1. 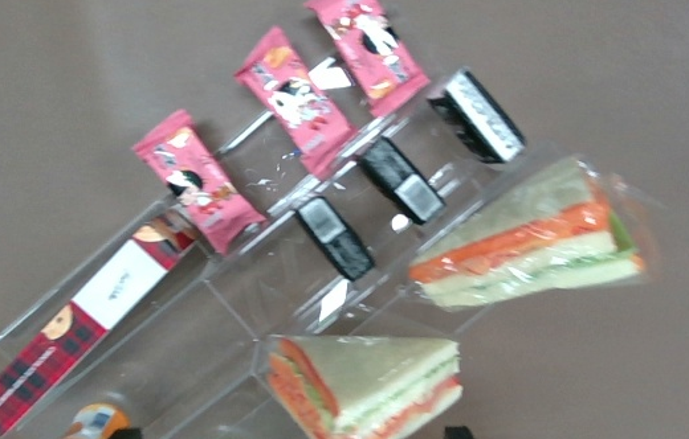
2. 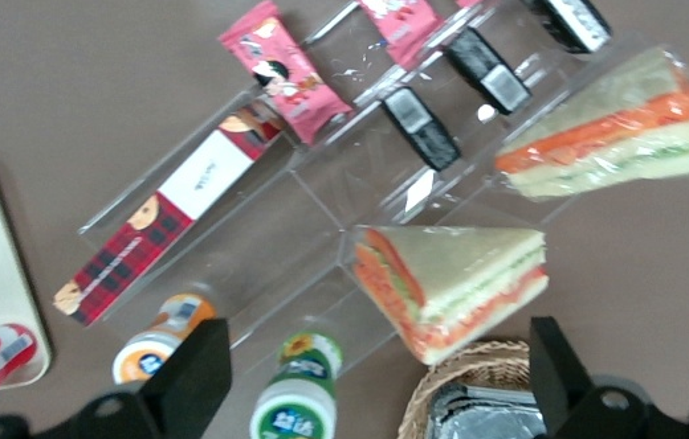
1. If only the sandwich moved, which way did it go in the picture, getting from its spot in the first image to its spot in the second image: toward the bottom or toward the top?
Toward the top.
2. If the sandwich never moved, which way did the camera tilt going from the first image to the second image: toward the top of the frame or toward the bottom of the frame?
Toward the bottom of the frame.
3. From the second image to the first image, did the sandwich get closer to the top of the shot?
No.
